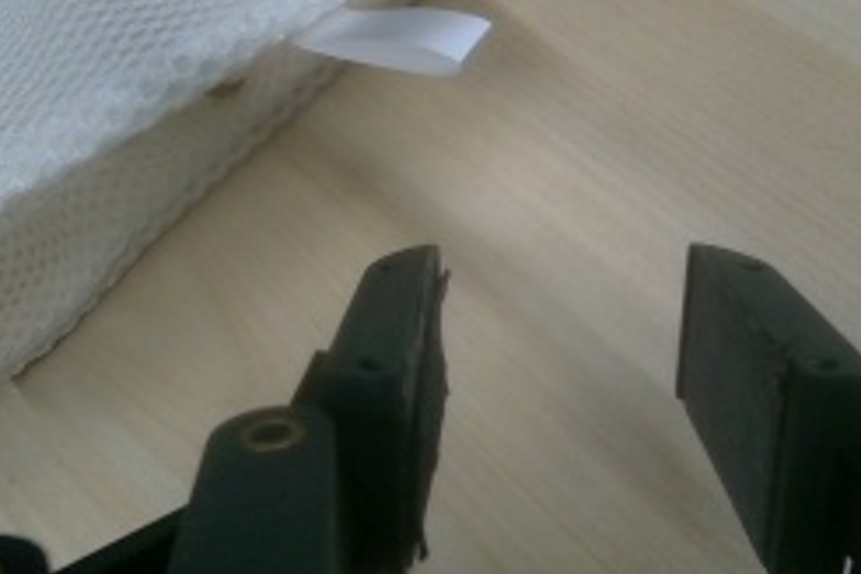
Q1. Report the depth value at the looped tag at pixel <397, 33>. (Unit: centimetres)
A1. roughly 16.9 centimetres

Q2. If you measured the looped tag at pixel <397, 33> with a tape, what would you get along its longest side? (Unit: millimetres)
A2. roughly 39 millimetres

